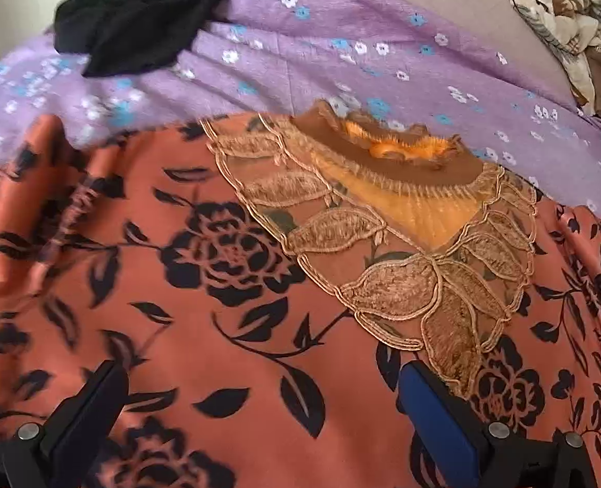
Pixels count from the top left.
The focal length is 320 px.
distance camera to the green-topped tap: No green-topped tap in view
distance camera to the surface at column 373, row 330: 0.147 m
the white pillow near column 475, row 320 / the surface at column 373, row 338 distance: Not in this picture
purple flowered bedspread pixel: column 315, row 45
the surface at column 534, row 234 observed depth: 0.210 m
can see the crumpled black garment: True
